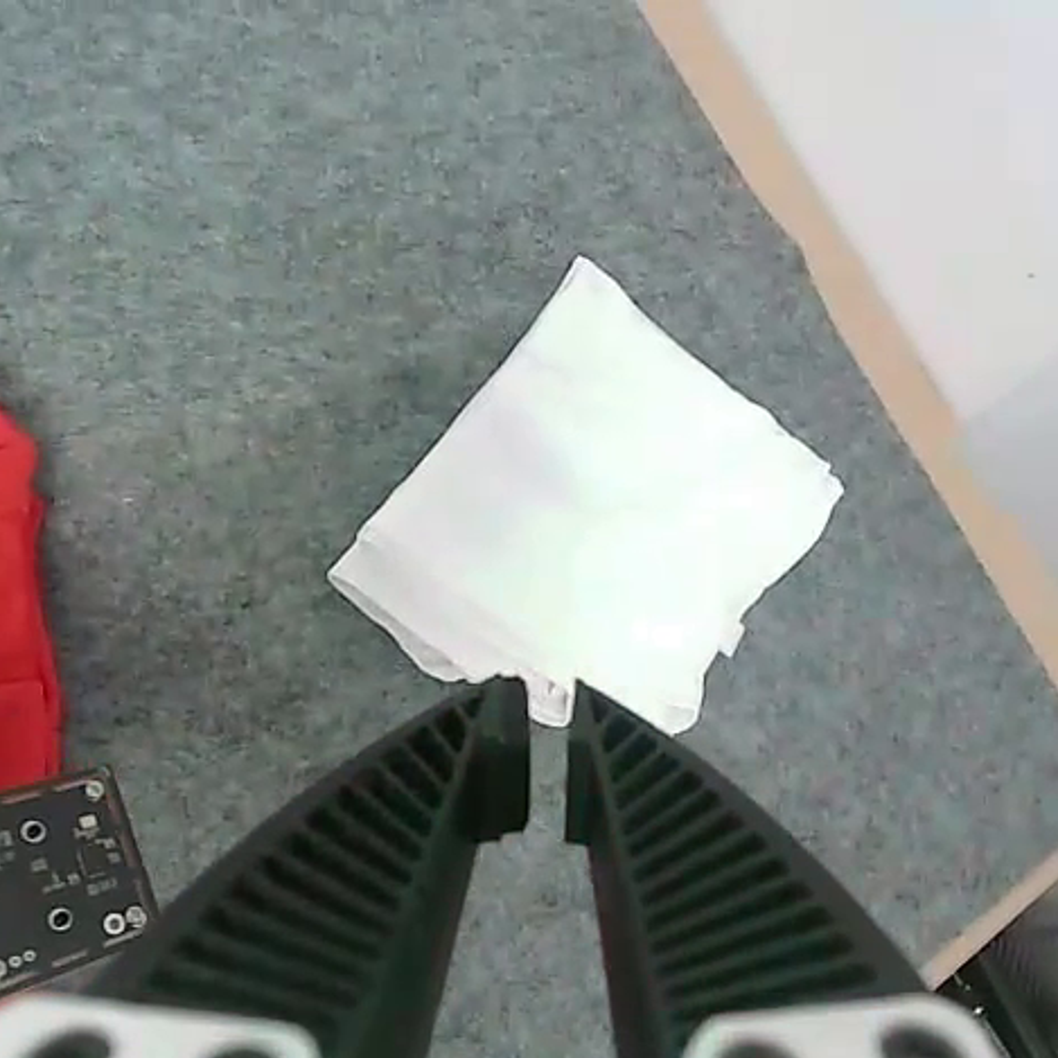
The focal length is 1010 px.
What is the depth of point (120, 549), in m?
0.340
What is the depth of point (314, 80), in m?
0.434
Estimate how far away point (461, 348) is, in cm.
41.2
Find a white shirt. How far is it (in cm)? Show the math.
Location: (598, 508)
Edges: (453, 422), (735, 647)
Size in pixels = √((735 - 453)² + (647 - 422)²) = 361 px
Real size ≈ 14.1 cm
Distance = focal length × real size / size in pixels = 1010 × 14.1 / 361 = 39.4 cm
